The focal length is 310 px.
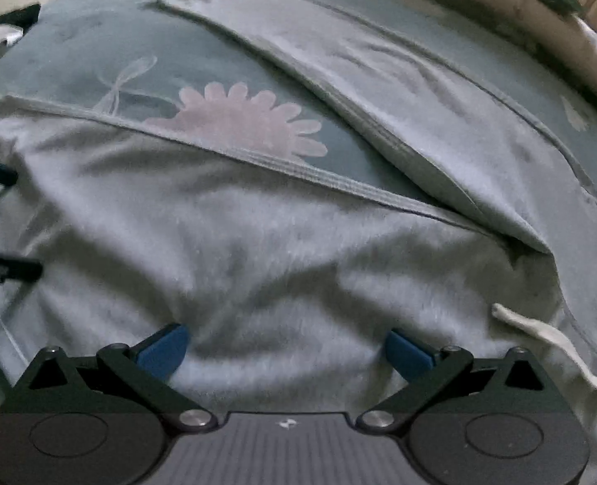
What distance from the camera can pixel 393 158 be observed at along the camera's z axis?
18.5 cm

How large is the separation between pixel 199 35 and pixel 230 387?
0.320 metres

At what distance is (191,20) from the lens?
280 mm

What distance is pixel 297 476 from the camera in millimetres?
40

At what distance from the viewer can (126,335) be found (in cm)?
12.2

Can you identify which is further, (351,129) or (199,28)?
(199,28)

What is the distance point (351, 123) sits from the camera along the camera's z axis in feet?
0.665

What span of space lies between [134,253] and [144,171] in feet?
0.183

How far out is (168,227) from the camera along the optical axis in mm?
151

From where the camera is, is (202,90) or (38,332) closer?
(38,332)

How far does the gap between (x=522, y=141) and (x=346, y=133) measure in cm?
19.7

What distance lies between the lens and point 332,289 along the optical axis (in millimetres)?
143

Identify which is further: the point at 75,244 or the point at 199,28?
the point at 199,28

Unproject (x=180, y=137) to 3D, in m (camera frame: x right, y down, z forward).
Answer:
(-0.075, -0.068, 0.181)

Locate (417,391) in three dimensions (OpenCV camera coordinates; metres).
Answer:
(0.030, 0.036, 0.066)

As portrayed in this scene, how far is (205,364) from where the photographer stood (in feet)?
0.399

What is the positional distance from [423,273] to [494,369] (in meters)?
0.082

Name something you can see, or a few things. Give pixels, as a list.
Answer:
- white drawstring (554, 336)
